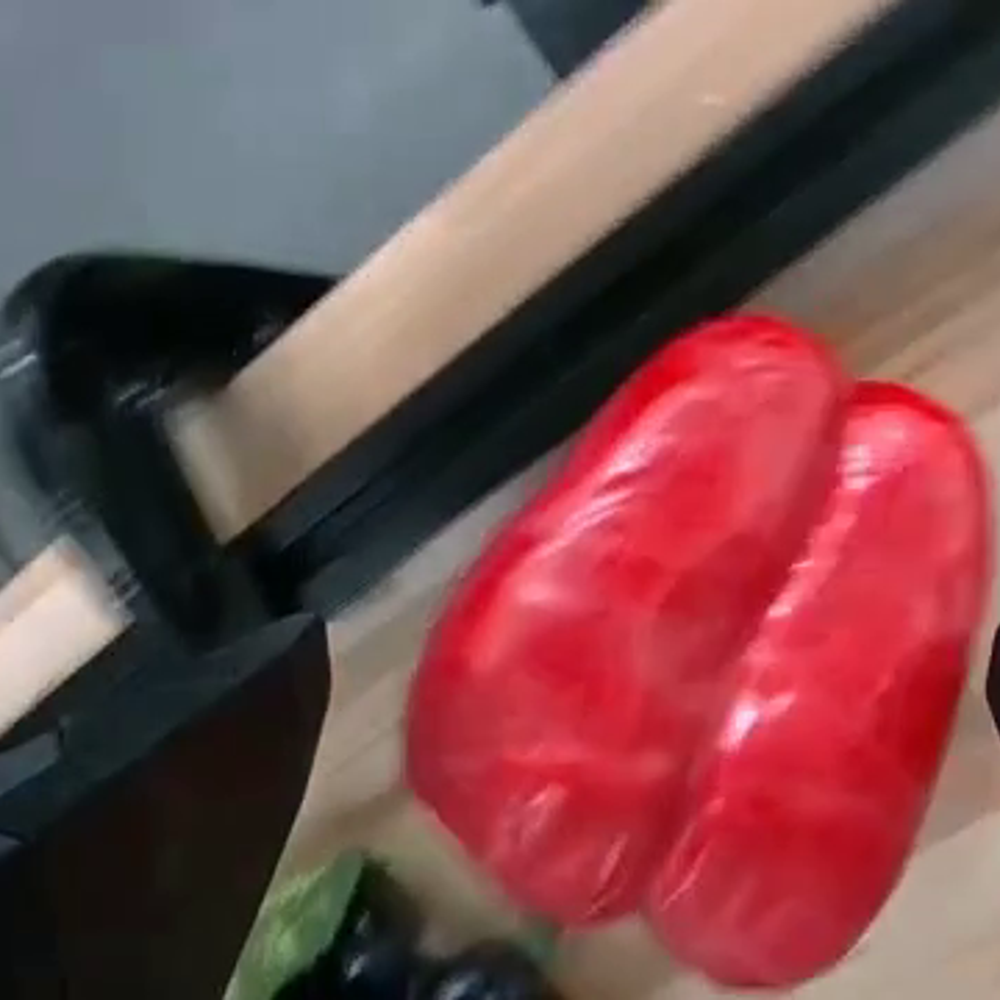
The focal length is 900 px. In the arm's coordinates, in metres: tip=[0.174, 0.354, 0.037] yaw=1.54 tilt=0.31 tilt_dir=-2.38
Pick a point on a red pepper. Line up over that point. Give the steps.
Red pepper: at (687, 690)
Spot straight below the gripper: (681, 660)
Error right in the picture ≈ 0.000 m
Error up in the picture ≈ -0.004 m
Picture right, in the arm's axes = (cos(yaw), sin(yaw)) = (cos(1.54), sin(1.54)) = (0.031, 1.000)
Picture up, in the arm's axes = (-sin(yaw), cos(yaw)) = (-1.000, 0.031)
Move = error right · picture right + error up · picture up = 0.000 · (0.031, 1.000) + (-0.004) · (-1.000, 0.031) = (0.004, 0.000) m
Target = tip + move = (0.174, 0.354) + (0.004, 0.000) = (0.178, 0.354) m
Distance to move = √(0.004² + 0.000²) = 0.004 m
Lined up before the move (within 0.02 m)? 0.004 < 0.02, so yes
